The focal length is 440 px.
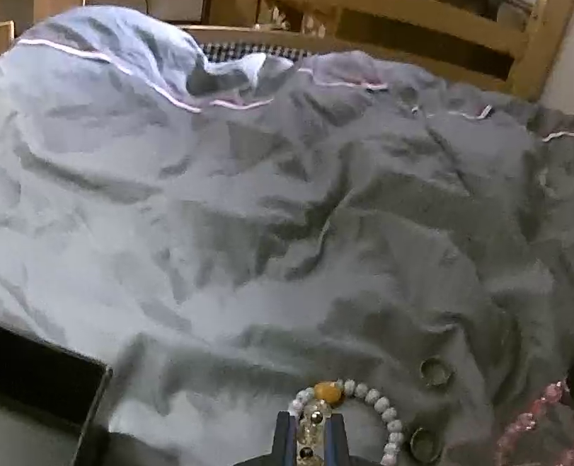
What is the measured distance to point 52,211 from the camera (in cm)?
28.5

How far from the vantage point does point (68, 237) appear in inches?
10.84

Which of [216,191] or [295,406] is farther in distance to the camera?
[216,191]

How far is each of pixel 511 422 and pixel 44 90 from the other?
1.568 ft

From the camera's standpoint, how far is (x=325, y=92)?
49.9 cm

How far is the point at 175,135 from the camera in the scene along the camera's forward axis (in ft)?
1.408

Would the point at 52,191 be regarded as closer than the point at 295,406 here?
No

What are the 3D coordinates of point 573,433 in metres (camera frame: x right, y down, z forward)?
(0.188, 0.121, 0.217)

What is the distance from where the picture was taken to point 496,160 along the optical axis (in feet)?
1.473

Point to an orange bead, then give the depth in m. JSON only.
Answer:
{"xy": [328, 392], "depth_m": 0.221}

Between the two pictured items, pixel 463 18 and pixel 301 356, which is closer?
pixel 301 356

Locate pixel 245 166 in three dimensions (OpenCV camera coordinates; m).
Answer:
(-0.037, -0.060, 0.384)

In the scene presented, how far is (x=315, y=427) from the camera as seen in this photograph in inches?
5.25

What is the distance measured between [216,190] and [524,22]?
3.368 ft

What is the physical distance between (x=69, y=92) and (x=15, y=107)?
0.216ft

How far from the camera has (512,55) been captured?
0.949 metres

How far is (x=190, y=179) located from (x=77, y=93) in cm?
16.4

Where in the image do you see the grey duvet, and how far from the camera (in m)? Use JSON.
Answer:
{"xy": [281, 224], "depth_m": 0.329}

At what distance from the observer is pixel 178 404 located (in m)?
0.203
